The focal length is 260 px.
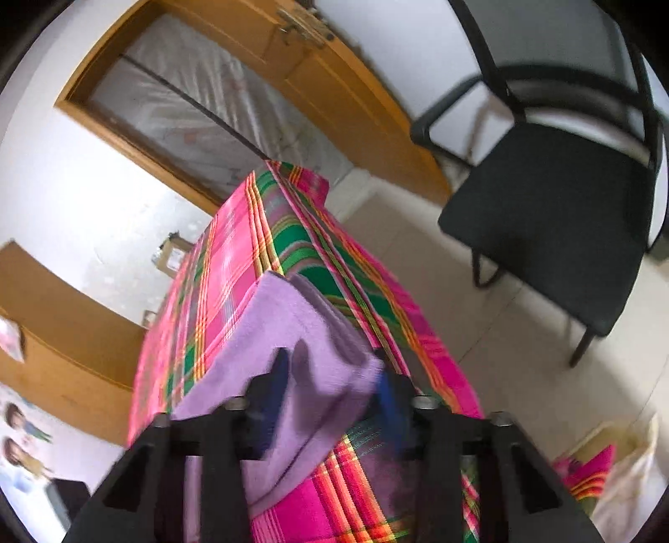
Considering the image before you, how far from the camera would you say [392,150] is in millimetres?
940

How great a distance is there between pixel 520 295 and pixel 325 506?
0.850 metres

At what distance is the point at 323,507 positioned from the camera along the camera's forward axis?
8.9 centimetres

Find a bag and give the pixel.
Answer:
(618, 480)

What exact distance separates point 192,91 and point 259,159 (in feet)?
2.288

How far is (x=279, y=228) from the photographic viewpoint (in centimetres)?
26.1

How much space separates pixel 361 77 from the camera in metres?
0.565

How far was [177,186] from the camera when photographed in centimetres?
115.6

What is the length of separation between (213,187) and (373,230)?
42.49 inches

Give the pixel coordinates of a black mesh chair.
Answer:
(551, 217)

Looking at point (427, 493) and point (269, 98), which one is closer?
point (427, 493)

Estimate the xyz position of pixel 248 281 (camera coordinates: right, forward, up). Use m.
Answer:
(-0.085, 0.249, 0.005)

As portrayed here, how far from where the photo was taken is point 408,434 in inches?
2.59

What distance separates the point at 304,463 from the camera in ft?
0.349

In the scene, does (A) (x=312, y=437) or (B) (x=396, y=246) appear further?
(B) (x=396, y=246)

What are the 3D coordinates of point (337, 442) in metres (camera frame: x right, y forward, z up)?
(0.002, 0.104, -0.073)

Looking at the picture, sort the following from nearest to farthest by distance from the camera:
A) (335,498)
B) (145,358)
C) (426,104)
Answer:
(335,498), (145,358), (426,104)

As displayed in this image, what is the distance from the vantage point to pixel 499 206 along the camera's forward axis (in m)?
0.427

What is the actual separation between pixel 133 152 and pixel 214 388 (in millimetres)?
1471
